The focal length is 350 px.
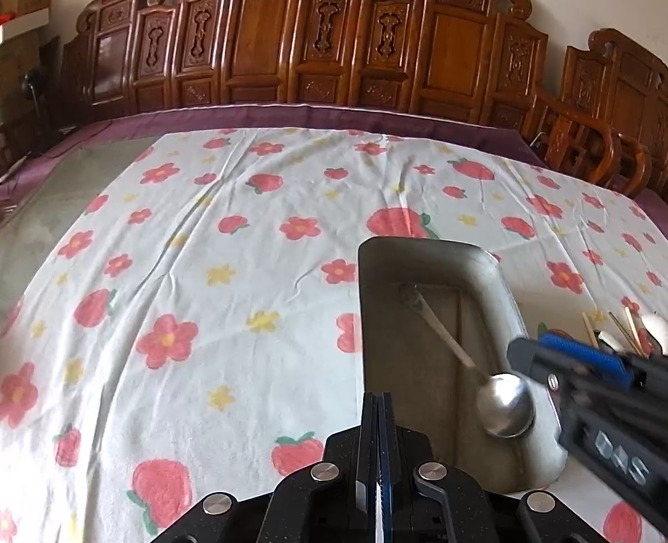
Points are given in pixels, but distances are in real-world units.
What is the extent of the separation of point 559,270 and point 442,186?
204 millimetres

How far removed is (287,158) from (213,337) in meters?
0.331

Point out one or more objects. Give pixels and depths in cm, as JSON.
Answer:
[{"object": "table", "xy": [210, 273], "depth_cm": 31.8}, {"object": "steel spoon", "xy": [501, 404], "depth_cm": 20.1}]

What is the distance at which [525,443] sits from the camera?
187mm

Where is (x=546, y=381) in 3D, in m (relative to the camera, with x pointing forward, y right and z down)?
(0.127, 0.095, 0.048)

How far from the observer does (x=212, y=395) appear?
8.87 inches

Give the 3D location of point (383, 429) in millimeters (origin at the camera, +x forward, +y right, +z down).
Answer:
(93, 14, 46)

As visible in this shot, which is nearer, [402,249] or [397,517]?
[397,517]

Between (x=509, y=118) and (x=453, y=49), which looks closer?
(x=453, y=49)

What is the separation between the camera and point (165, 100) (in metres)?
1.145

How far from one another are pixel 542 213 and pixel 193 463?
0.531m

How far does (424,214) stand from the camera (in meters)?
0.410

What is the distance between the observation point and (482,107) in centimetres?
107.5

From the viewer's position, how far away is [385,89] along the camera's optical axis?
109.5cm

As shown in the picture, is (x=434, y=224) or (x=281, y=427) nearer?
(x=281, y=427)

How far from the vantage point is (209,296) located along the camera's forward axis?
296 mm

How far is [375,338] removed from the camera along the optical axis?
0.874 feet

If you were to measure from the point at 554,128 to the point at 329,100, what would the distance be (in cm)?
76.7
